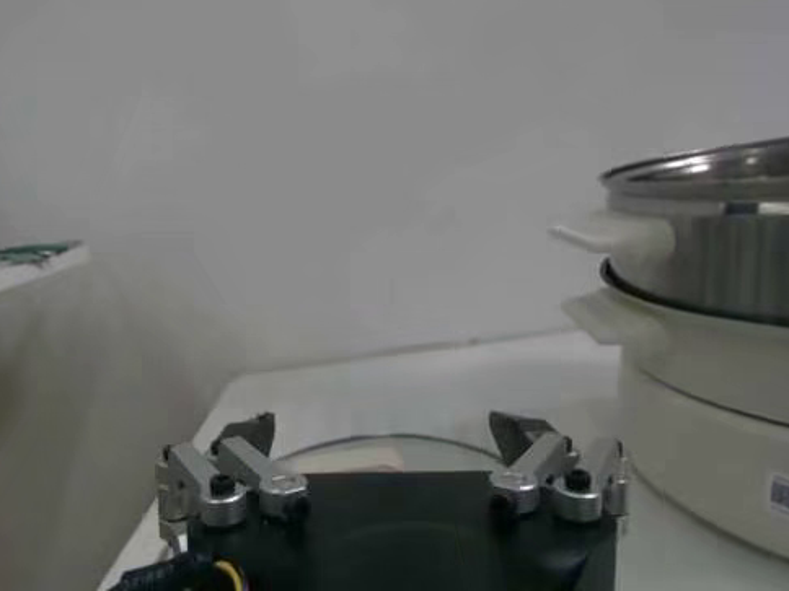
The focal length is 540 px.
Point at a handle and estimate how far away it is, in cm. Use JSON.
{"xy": [634, 238], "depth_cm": 30.8}
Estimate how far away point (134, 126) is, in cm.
66.8
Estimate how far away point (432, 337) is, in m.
0.715
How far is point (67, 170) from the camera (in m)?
0.689
